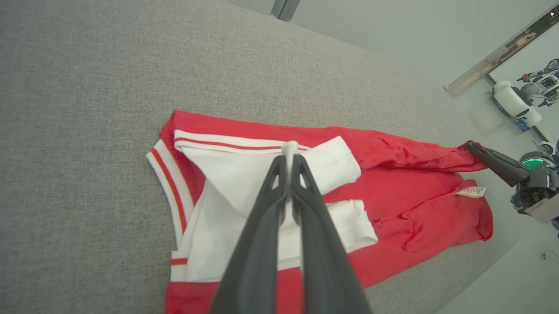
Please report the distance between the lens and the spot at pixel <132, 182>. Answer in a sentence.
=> Seen from the camera, the spot at pixel <132, 182> lies at a depth of 14.6 cm.
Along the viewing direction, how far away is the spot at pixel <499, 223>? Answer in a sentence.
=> The range from the camera to the spot at pixel <499, 223> is 36.0 cm.
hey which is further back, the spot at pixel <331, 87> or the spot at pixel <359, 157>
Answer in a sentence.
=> Checking the spot at pixel <331, 87> against the spot at pixel <359, 157>, the farther from the camera turns out to be the spot at pixel <331, 87>.
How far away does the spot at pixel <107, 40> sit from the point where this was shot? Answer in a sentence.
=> The range from the camera to the spot at pixel <107, 40> is 19.3 cm.
